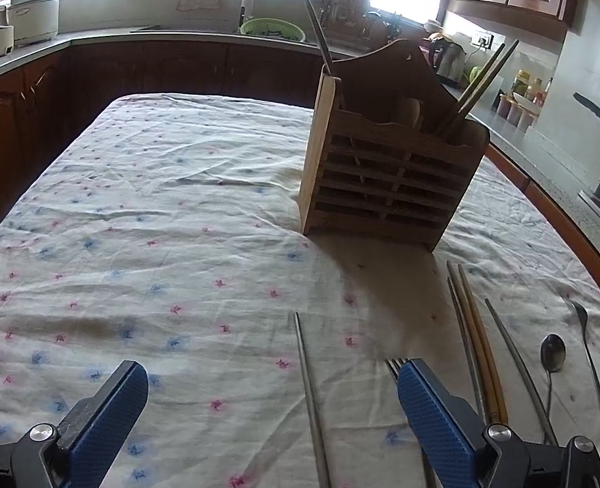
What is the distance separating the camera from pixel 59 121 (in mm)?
1116

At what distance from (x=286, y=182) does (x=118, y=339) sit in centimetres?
24.2

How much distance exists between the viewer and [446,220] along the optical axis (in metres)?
0.31

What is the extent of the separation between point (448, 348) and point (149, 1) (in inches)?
80.83

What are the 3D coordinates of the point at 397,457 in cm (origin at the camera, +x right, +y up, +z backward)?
(5.9, -12.0, -16.1)

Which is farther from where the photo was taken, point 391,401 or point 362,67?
point 362,67

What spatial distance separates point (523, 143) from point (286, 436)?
0.99 m

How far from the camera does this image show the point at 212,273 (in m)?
0.24

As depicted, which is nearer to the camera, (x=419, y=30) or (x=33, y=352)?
(x=33, y=352)

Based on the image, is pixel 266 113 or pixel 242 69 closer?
pixel 266 113

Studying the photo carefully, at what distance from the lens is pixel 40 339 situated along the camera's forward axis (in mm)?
162

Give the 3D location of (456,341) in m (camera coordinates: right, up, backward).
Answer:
(0.126, -0.074, -0.242)

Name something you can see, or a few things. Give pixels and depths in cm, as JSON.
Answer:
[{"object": "green colander", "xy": [273, 28], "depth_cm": 142.2}, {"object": "wooden utensil holder", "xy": [390, 171], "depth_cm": 27.2}, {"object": "spoon", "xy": [552, 353], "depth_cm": 23.9}, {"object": "metal chopstick", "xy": [319, 452], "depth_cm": 15.7}, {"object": "floral tablecloth", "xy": [153, 259], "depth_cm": 23.8}]

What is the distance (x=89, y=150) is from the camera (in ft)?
1.15

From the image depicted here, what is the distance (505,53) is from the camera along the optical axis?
0.835ft

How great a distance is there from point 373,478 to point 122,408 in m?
0.14

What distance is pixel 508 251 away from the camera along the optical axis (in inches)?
14.71

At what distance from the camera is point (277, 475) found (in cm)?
14.2
